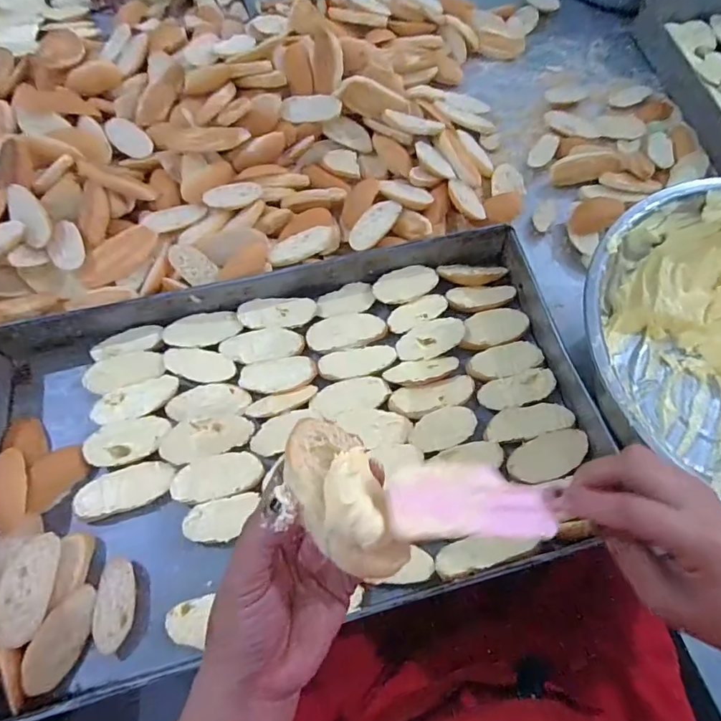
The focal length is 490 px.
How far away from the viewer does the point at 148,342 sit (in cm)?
57.4

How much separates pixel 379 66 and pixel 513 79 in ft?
0.873

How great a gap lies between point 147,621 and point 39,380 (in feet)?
0.995

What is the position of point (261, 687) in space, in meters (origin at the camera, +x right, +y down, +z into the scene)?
(-0.049, 0.168, 0.256)

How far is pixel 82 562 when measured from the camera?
475 mm

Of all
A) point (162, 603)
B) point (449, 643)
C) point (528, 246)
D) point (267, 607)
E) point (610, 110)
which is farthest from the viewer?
point (610, 110)

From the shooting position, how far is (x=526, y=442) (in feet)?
1.595

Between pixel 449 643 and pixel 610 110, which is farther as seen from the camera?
pixel 610 110

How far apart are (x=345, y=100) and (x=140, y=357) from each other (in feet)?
1.429

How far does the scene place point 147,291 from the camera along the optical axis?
0.584 m

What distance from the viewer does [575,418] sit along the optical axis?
0.505m

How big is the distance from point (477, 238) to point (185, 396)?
385 mm

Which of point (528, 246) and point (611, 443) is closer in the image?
point (611, 443)

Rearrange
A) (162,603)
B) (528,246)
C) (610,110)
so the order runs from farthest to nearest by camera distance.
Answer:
1. (610,110)
2. (528,246)
3. (162,603)

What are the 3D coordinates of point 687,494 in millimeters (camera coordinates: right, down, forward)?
(177, 72, 248)

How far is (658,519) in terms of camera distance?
239 mm

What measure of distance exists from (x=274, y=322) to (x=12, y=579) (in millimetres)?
333

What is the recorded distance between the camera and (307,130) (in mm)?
696

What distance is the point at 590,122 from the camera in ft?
2.350

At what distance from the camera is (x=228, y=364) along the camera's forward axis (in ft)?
1.863

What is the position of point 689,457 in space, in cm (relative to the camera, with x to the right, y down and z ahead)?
(35.4, 10.5, 49.5)

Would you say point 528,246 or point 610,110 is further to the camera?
point 610,110

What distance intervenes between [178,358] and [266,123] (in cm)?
35.4
